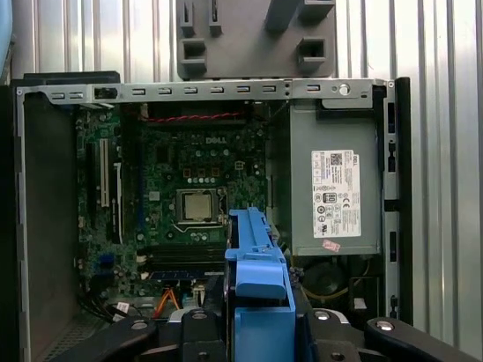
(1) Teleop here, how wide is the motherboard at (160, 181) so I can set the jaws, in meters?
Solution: Approximately 0.241 meters.
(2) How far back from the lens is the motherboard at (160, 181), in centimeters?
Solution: Approximately 44.8 centimeters.
